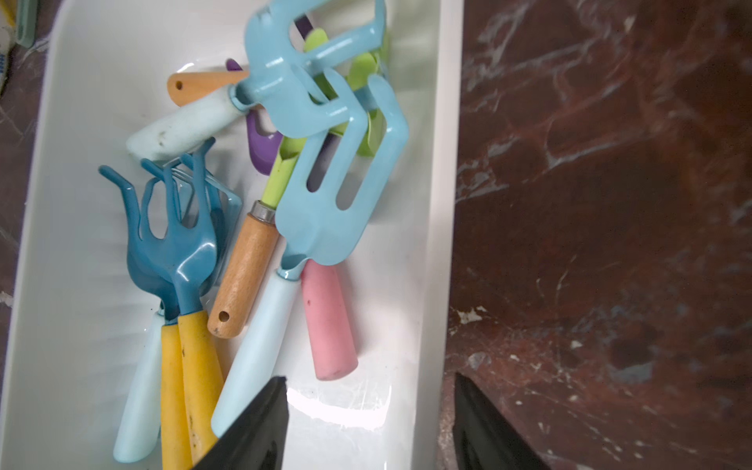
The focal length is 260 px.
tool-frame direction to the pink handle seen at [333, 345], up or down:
Down
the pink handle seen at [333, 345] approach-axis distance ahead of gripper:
1.7 inches
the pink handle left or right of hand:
Left
